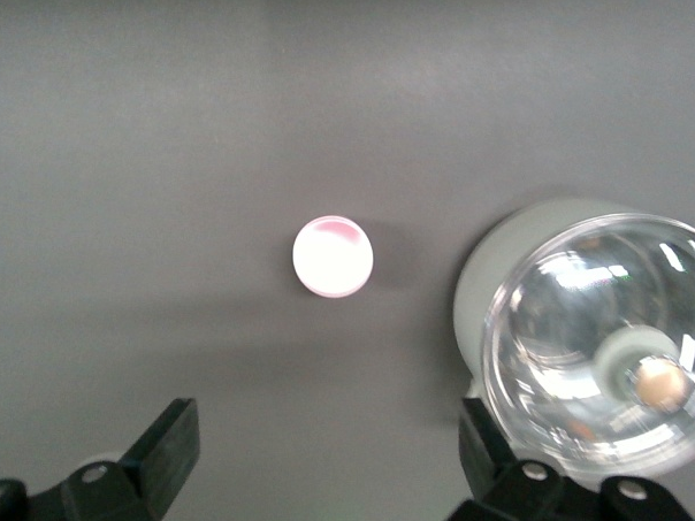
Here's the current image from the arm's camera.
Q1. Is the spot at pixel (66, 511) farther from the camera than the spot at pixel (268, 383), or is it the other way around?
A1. From the camera's viewpoint, the farther of the spot at pixel (66, 511) and the spot at pixel (268, 383) is the spot at pixel (268, 383).

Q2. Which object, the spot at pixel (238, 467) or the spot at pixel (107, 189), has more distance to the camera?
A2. Seen from the camera, of the spot at pixel (238, 467) and the spot at pixel (107, 189) the further one is the spot at pixel (238, 467).

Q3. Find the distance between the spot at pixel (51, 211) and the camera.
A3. From the lens, the spot at pixel (51, 211) is about 50.8 centimeters away.

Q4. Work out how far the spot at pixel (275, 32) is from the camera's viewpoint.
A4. The distance from the camera to the spot at pixel (275, 32) is 46.3 centimeters.

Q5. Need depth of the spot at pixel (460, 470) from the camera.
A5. The distance between the lens and the spot at pixel (460, 470) is 57.6 centimeters.

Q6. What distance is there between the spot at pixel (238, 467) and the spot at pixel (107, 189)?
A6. The segment joining the spot at pixel (238, 467) and the spot at pixel (107, 189) has a length of 38.2 centimeters.

